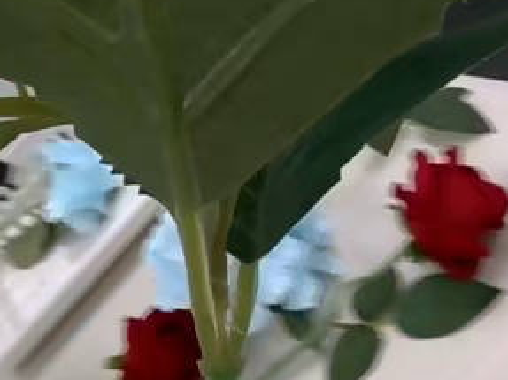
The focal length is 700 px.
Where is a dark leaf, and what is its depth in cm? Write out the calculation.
Position in the image: (434, 304)
Endpoints: (399, 306), (487, 306)
Apparent size = 487 − 399 = 88 px
Actual size ≈ 6.3 cm
Depth = focal length × actual size / apparent size = 700 × 6.3 / 88 = 50.1 cm
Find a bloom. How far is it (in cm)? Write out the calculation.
Position in the image: (452, 214)
Endpoints: (414, 180), (490, 243)
Apparent size = √((490 − 414)² + (243 − 180)²) = 99 px
Actual size ≈ 6.4 cm
Depth = focal length × actual size / apparent size = 700 × 6.4 / 99 = 45.3 cm
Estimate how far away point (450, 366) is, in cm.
44.9
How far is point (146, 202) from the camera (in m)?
0.77
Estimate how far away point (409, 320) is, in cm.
48.8
